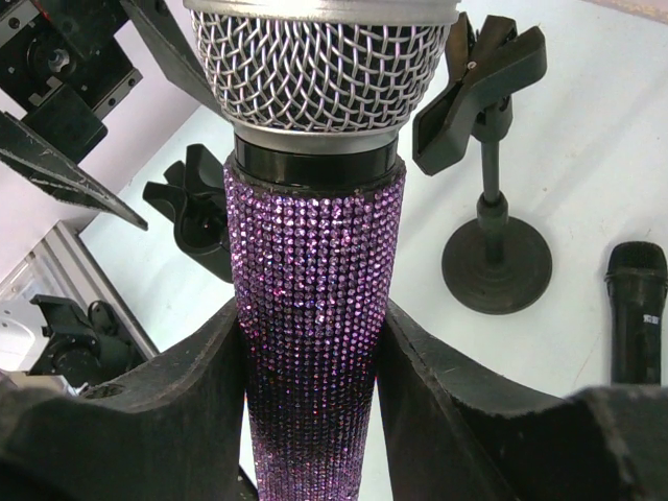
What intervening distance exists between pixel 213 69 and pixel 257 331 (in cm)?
5.9

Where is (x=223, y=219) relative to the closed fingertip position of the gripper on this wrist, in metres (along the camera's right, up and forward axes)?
(-0.056, 0.035, 0.107)

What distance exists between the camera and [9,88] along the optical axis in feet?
0.823

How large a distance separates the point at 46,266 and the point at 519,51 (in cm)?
76.2

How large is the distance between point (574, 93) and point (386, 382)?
553 millimetres

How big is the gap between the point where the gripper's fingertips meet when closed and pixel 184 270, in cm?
51.4

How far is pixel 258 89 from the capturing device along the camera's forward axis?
76 mm

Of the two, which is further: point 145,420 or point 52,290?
point 52,290

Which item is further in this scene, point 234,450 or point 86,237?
point 86,237

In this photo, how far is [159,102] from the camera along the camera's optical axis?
75.7 centimetres

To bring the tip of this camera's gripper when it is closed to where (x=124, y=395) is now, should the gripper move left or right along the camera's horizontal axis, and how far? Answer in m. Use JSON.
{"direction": "left", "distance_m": 0.024}

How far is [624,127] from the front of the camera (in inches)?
19.85

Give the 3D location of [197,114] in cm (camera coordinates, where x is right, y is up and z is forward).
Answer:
(-22.9, 22.8, 74.2)

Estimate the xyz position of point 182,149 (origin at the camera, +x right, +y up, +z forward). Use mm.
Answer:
(-248, 164, 719)

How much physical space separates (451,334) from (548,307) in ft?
0.324

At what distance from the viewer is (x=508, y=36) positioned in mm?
219

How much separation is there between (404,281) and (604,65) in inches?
13.76

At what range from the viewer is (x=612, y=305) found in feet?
1.388

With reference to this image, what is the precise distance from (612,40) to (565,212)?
23.7 cm

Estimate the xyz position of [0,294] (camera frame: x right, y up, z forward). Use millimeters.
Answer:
(-566, -75, 729)

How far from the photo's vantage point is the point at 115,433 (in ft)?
0.155

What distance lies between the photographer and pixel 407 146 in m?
0.582

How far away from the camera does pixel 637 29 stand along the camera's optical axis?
1.792 ft

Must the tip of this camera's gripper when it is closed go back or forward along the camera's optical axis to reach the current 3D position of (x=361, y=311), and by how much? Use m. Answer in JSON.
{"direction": "back", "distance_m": 0.045}

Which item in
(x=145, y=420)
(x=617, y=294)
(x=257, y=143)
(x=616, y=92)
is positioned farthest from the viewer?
(x=616, y=92)

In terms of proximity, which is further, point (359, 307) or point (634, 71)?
point (634, 71)

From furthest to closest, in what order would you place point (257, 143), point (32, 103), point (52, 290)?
point (52, 290)
point (32, 103)
point (257, 143)
